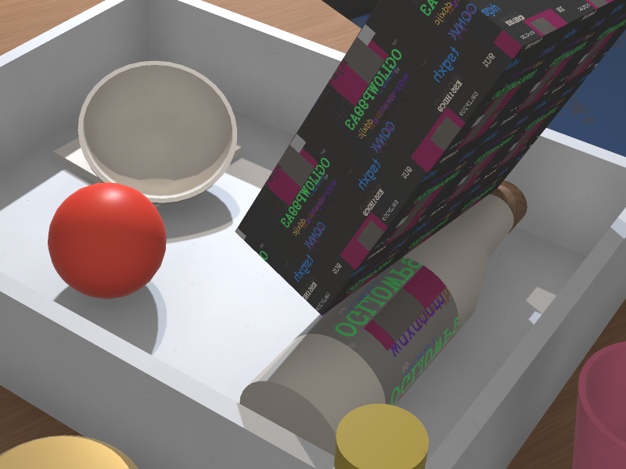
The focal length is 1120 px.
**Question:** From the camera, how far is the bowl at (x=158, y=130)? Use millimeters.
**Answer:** Approximately 741 mm.

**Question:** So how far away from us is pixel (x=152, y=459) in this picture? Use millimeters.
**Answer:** Approximately 545 mm.

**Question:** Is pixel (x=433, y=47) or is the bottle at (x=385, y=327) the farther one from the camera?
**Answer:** The bottle at (x=385, y=327).

